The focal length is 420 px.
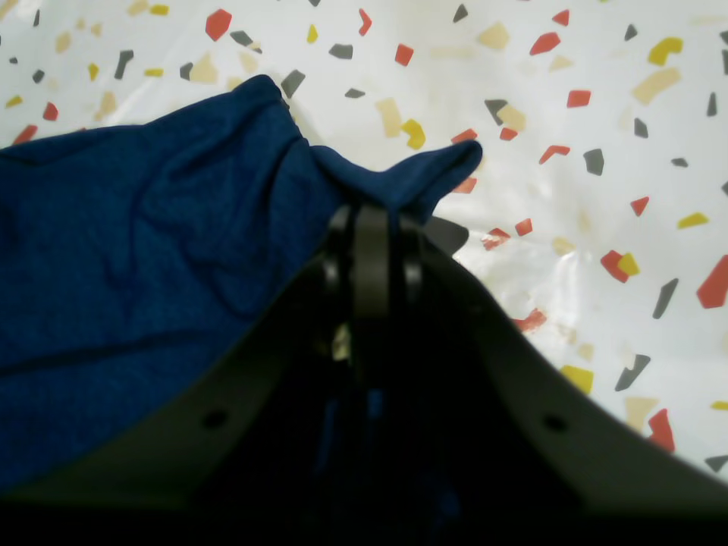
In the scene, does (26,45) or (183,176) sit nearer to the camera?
(183,176)

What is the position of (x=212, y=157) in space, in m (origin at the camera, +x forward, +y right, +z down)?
(0.167, -0.060, -0.046)

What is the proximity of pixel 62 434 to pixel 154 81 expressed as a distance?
157 mm

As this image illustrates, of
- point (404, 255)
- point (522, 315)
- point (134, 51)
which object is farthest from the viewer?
point (134, 51)

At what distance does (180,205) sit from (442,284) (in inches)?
4.75

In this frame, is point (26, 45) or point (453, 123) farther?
point (26, 45)

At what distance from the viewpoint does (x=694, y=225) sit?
148mm

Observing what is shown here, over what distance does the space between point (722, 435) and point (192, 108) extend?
0.235 metres

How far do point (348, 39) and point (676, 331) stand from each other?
17.6 centimetres

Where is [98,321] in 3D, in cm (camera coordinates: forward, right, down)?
(17.0, -10.5, 1.9)

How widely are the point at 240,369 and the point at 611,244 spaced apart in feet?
0.474

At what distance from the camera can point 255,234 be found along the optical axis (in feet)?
0.518

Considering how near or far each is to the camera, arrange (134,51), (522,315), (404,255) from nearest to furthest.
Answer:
(404,255) < (522,315) < (134,51)

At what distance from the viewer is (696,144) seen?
0.150m

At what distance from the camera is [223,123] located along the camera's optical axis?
166 millimetres

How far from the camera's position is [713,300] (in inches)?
5.71

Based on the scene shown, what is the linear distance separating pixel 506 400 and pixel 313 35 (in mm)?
179

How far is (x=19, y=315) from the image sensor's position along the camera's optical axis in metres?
0.177

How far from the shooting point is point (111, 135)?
18.2cm

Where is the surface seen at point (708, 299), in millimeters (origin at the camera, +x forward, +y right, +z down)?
(145, 126, 10)

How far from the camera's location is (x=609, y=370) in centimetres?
15.0

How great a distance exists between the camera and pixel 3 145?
0.211 metres
